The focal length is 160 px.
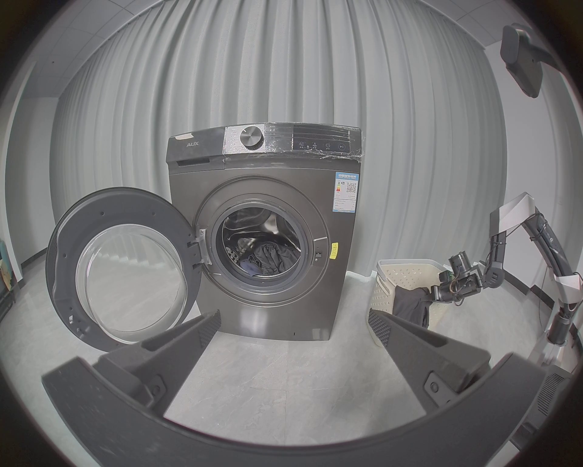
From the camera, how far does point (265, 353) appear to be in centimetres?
58.1

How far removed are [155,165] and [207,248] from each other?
93.3 centimetres

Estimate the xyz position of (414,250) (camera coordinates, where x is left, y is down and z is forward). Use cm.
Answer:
(-96.4, 14.4, 104.5)

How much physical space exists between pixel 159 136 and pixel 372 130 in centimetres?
144.9

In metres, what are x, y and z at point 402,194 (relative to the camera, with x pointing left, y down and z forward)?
(-0.760, -0.264, 0.923)

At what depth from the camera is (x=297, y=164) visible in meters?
0.394

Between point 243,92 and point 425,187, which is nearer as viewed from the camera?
point 243,92

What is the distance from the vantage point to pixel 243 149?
378 mm

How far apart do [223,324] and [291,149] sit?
2.433 ft

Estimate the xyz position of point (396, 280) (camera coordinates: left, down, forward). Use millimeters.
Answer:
(-541, 248, 705)

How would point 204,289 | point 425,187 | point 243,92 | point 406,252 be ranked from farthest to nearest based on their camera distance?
point 406,252 → point 425,187 → point 243,92 → point 204,289

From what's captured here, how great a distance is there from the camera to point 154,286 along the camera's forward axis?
34.4 cm

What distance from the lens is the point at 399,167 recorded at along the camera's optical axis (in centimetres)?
88.1

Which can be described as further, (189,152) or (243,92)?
(243,92)

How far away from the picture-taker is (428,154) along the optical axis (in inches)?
31.90

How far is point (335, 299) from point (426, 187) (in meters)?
1.042

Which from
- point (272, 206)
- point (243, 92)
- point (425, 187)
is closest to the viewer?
point (272, 206)

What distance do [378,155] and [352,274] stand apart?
87.0cm

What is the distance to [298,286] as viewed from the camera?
0.530 meters

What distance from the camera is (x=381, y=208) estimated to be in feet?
3.147

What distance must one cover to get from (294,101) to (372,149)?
569 mm

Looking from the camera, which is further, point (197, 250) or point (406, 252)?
point (406, 252)

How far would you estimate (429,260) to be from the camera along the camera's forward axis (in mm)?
663
